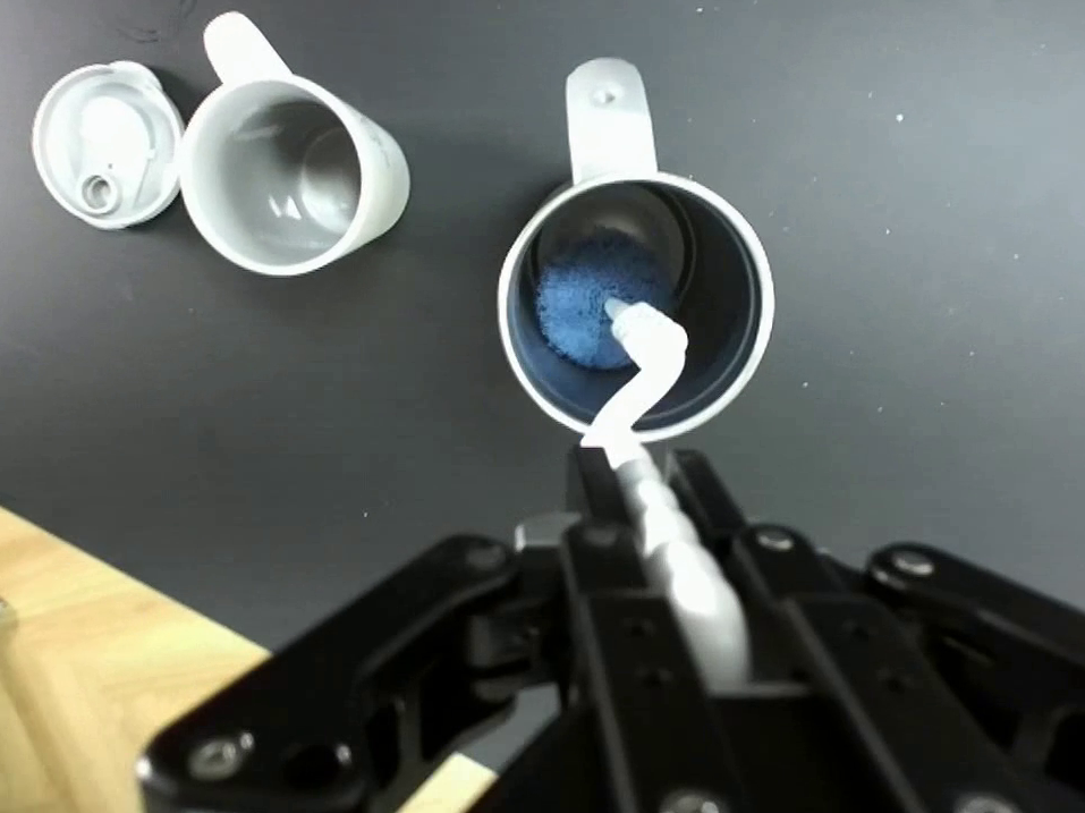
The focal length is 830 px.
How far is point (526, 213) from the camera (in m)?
0.479
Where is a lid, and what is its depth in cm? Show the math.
Pixel: (107, 120)
Edge pixels: (107, 65), (107, 228)
Size in pixels = 228 − 65 = 163 px
True size ≈ 9.1 cm
Distance = focal length × true size / size in pixels = 830 × 9.1 / 163 = 46.3 cm
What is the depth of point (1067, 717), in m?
0.101
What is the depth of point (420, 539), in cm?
54.3
